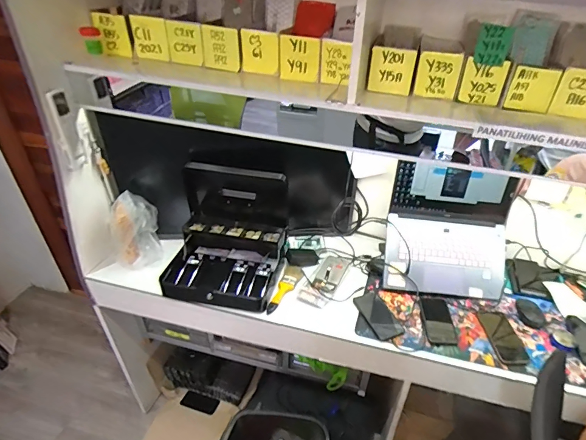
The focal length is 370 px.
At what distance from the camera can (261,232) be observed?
3.690 ft

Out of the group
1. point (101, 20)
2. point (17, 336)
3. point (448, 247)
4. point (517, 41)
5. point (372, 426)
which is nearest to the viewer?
point (517, 41)

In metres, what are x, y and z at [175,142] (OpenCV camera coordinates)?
(-0.320, -0.209, 1.107)

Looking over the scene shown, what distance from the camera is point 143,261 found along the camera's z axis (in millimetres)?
1108

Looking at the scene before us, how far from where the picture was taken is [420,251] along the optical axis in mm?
1064

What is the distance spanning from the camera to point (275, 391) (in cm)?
127.3

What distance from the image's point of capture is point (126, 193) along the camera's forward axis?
1090 millimetres

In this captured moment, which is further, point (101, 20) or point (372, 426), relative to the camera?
point (372, 426)

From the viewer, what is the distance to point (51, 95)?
2.910 ft

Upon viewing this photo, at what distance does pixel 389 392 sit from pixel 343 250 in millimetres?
502

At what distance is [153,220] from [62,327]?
0.999m

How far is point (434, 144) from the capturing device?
2544mm

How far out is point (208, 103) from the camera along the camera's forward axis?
7.460ft

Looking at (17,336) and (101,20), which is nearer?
(101,20)

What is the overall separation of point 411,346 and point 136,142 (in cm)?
89.3

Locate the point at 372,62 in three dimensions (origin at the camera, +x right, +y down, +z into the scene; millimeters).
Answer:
(178, -339, 838)

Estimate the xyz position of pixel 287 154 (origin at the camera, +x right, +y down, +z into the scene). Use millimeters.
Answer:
(-10, -215, 1293)

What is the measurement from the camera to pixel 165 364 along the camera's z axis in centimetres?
149.6

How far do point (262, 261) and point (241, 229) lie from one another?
0.372 ft

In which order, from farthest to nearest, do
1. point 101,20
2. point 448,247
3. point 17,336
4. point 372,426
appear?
point 17,336
point 372,426
point 448,247
point 101,20

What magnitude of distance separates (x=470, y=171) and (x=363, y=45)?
1.617 feet

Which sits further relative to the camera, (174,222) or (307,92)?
(174,222)

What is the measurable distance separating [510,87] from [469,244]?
1.496 feet
